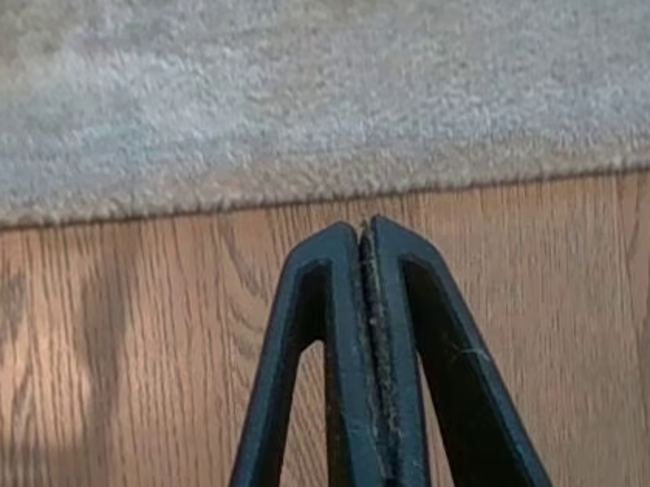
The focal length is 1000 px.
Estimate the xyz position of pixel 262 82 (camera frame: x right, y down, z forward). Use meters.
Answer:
(-0.041, -0.100, 0.633)

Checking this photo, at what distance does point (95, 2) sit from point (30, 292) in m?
0.19

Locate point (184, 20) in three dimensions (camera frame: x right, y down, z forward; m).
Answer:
(-0.090, -0.140, 0.638)

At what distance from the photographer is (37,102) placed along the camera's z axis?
2.070ft

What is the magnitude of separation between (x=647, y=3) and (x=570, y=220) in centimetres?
14.6

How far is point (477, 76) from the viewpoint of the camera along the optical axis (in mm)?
634

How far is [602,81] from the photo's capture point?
0.64 metres

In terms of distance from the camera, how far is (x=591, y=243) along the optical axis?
62.4 centimetres

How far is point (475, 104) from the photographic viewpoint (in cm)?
63.2

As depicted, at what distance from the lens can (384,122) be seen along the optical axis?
0.63 m

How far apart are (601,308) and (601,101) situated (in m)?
0.13

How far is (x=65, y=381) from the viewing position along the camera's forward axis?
0.61 m

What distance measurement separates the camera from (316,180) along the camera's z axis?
2.052 feet

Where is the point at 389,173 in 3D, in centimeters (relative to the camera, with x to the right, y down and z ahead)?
(3.9, -4.2, 62.6)

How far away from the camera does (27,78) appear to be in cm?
63.3

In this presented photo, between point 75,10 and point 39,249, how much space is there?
0.15m

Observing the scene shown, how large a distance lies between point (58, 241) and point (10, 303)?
50 mm

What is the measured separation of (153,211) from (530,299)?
0.24m
